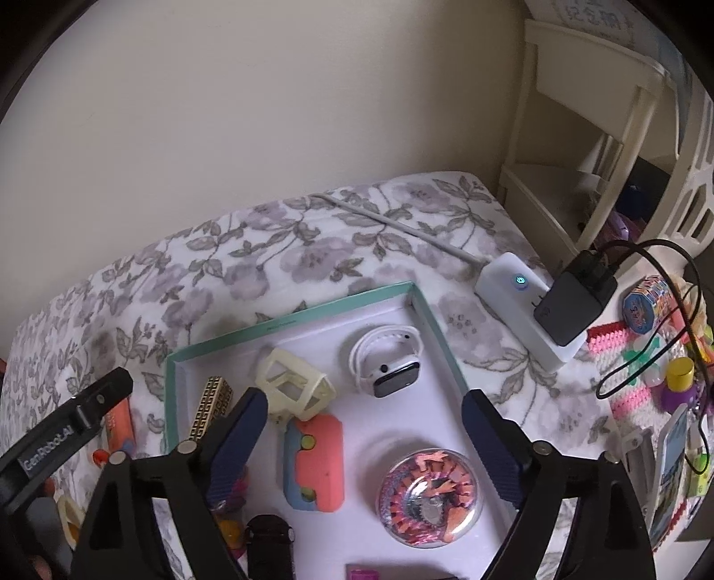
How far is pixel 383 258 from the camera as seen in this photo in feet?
0.886

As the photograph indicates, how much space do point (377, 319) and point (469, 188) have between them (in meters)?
0.246

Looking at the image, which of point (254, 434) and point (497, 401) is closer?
point (254, 434)

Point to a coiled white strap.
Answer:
(386,362)

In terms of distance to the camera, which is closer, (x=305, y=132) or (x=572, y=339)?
(x=572, y=339)

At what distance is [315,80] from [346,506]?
0.424 m

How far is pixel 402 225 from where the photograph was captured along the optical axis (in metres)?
0.287

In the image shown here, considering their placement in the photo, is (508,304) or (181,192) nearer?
(508,304)

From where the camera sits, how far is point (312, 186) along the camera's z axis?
35.3 centimetres

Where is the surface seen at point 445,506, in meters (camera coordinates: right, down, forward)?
(0.050, 0.116, 0.132)

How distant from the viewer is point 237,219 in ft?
1.068

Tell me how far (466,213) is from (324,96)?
0.232 meters

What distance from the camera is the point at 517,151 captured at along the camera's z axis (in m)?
0.335

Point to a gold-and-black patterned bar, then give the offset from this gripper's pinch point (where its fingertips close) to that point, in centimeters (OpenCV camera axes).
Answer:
(214, 404), offset (-11.0, 3.0, 4.6)

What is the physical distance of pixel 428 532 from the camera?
126 mm

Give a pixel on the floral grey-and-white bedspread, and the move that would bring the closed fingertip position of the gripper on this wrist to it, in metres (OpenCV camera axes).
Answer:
(313, 250), offset (-0.052, -0.104, 0.151)

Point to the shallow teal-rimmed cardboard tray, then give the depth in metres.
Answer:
[286, 319], 0.213 metres

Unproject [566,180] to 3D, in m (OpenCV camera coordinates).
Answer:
(0.412, -0.271, 0.388)

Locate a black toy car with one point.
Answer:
[270, 549]

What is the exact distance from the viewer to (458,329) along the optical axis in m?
0.227

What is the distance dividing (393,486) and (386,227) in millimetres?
253

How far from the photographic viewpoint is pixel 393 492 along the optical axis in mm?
145
